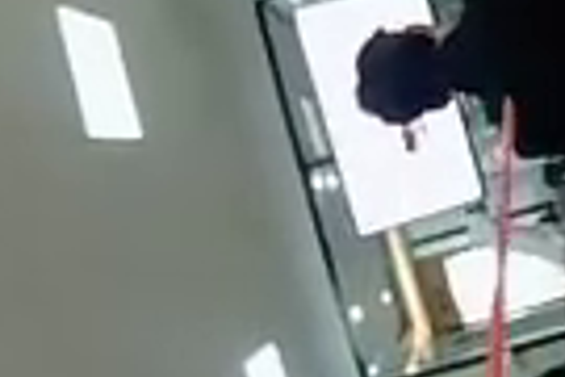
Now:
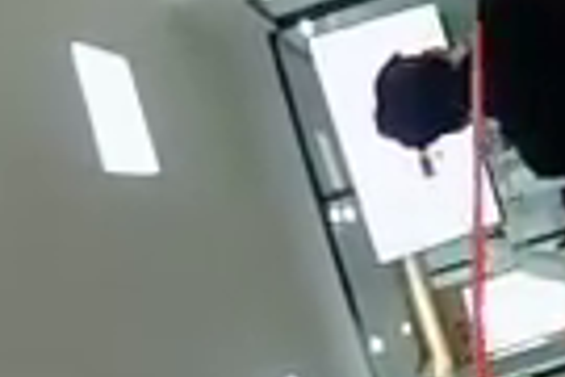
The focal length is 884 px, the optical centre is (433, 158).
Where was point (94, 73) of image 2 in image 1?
[79, 37]
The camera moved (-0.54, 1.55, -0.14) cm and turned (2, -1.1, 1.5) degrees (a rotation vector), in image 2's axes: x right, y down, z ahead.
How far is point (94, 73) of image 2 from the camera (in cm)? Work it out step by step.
Same point in image 1: (79, 37)
Lens distortion: too large to triangulate
Estimated depth ≈ 360.5 cm
